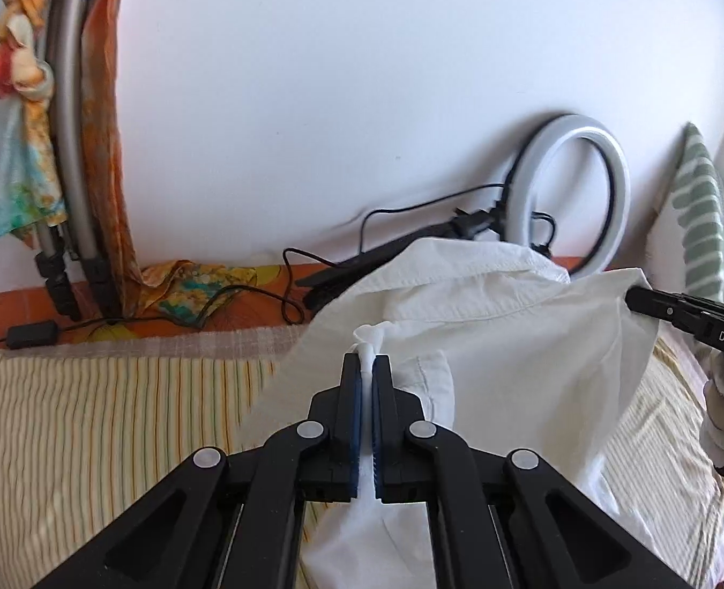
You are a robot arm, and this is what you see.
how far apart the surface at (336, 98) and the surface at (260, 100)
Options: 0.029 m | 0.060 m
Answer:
0.060 m
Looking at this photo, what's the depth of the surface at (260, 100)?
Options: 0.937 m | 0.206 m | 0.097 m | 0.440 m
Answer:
0.206 m
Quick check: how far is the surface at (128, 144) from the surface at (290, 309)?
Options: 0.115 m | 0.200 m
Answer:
0.200 m
